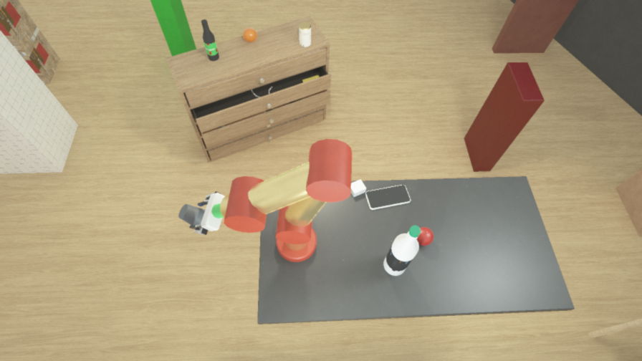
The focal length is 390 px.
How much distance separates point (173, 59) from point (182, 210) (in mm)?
1250

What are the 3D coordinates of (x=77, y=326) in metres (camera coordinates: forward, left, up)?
(2.053, 1.290, -0.775)

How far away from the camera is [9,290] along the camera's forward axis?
2.138 m

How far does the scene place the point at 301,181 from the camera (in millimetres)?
923

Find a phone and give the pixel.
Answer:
(387,197)

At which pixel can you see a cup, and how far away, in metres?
(191, 214), 1.188 metres

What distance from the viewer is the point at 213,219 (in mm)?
1117

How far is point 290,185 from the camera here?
0.934m

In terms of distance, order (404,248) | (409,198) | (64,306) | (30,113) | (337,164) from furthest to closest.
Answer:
(30,113) > (64,306) > (409,198) > (404,248) > (337,164)

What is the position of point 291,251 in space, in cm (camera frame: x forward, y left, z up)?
(131.2, 9.8, -24.1)

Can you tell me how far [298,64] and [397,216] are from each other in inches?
47.08

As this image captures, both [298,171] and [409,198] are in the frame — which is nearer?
[298,171]

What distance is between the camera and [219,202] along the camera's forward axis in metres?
1.140

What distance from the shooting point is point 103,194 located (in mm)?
2451

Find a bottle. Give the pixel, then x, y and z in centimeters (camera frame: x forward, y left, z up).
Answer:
(402,251), at (114.9, -24.0, -21.1)

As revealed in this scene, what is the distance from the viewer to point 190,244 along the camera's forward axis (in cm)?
230.0

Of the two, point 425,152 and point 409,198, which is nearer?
point 409,198

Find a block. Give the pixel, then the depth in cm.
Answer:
(357,188), 145.0 cm

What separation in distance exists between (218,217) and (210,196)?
0.263 feet

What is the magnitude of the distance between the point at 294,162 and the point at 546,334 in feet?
5.807

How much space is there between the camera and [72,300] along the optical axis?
2121 millimetres
